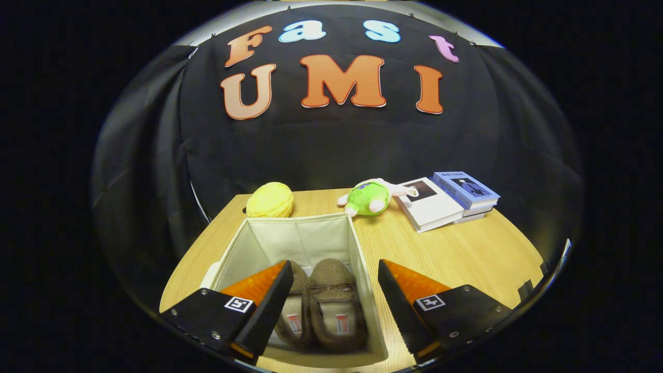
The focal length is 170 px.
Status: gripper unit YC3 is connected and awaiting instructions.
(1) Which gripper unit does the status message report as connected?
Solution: YC3
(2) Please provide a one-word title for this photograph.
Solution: Tidying
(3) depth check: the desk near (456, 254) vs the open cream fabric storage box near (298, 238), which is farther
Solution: The desk is further.
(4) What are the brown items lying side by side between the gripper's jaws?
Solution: A pair of shoes
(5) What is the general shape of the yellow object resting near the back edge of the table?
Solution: Rounded, roughly like a ball
